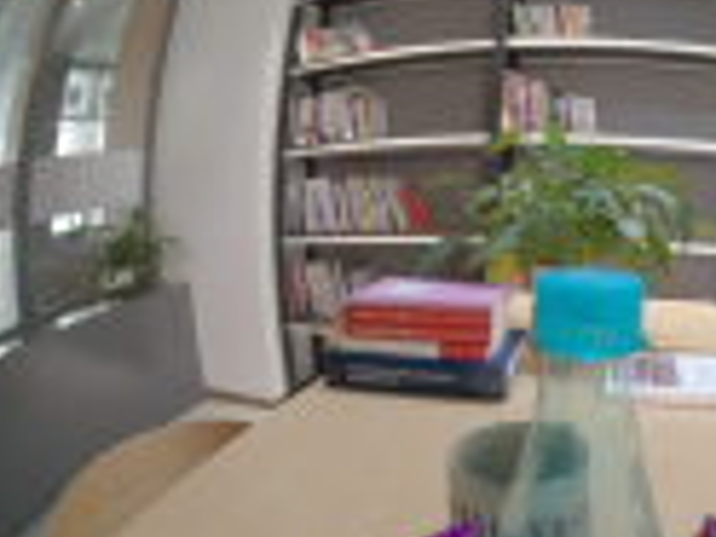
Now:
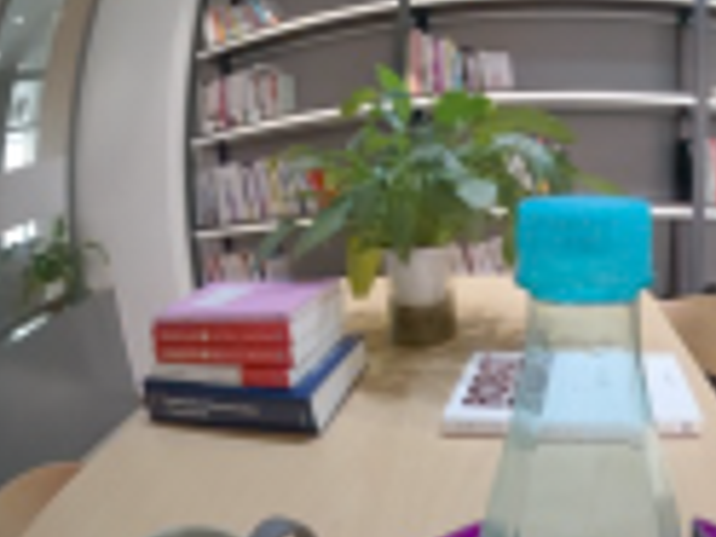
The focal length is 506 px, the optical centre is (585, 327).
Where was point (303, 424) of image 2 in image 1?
[494, 390]
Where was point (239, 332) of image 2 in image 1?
[442, 315]
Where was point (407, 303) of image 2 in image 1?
hidden
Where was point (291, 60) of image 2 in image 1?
[383, 86]
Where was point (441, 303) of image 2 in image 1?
hidden
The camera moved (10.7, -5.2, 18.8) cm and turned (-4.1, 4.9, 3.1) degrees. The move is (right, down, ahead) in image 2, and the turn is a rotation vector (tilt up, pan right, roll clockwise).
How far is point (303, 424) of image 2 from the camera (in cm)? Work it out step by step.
Same point in image 1: (494, 390)
Lens distortion: too large to triangulate
Estimated depth ≈ 42.4 cm
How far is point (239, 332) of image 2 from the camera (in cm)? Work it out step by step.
Same point in image 1: (442, 315)
Lens distortion: too large to triangulate
Estimated depth ≈ 40.9 cm
